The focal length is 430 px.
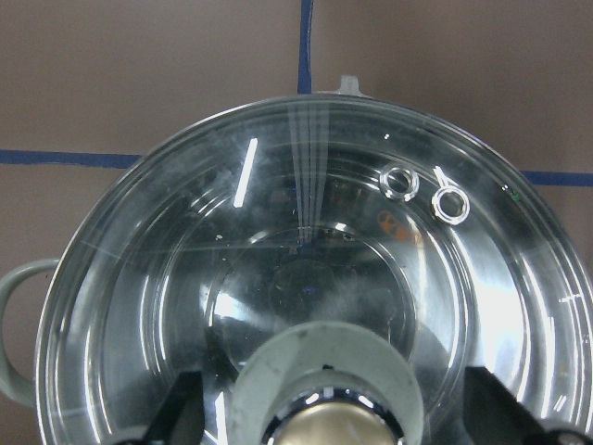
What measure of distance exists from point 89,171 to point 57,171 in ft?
0.076

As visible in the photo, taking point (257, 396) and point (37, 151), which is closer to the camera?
point (257, 396)

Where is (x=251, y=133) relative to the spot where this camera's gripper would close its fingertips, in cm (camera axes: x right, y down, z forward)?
(-3.2, -9.6, 2.8)

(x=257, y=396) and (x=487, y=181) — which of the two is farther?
(x=487, y=181)

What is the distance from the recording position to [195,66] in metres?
0.314

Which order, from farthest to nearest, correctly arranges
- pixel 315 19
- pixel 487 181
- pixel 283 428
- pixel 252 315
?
pixel 315 19
pixel 252 315
pixel 487 181
pixel 283 428

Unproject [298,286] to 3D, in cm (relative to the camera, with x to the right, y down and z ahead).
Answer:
(0.0, 4.1, 27.6)

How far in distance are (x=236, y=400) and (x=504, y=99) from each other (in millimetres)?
287

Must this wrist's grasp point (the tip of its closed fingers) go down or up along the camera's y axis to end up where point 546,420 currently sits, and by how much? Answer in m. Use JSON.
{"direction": "down", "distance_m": 0.032}

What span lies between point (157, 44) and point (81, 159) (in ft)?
0.331

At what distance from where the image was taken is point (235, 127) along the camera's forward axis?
0.183 m

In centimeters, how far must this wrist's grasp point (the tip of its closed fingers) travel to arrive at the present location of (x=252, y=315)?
11.8

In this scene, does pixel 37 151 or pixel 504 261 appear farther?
pixel 37 151

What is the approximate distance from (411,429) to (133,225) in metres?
0.138

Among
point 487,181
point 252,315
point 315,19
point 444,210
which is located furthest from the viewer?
point 315,19

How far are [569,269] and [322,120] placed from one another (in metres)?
0.125

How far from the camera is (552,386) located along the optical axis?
195 mm

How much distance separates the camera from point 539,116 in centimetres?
31.9

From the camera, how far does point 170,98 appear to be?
315mm

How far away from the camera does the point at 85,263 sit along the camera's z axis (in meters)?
0.181

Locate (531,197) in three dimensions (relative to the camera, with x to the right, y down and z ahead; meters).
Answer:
(0.101, -0.011, 0.186)

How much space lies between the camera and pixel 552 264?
190 millimetres

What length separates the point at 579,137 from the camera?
0.320 metres

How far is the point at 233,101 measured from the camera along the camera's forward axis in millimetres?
315

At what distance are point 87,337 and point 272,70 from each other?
21.7 cm

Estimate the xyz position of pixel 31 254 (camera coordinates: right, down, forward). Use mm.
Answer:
(-197, 24, 318)

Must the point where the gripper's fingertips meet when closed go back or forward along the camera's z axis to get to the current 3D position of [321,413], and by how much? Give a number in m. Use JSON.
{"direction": "back", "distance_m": 0.036}
